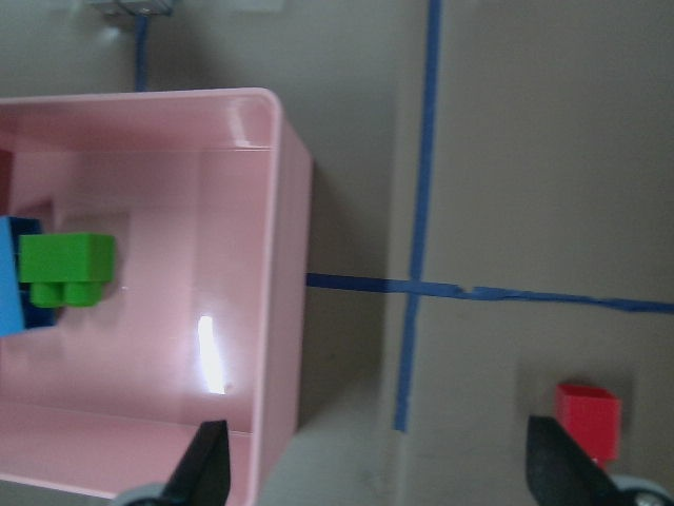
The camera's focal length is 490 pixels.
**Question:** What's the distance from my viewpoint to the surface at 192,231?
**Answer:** It's 38.3 cm away.

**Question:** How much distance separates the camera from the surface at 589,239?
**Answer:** Depth: 33.9 cm.

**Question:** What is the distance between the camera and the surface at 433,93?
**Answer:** I'd say 35.9 cm.

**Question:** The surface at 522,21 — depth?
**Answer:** Roughly 35.1 cm.

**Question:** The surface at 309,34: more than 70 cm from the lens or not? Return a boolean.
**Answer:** False

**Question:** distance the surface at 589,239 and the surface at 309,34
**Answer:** Around 25.5 cm.

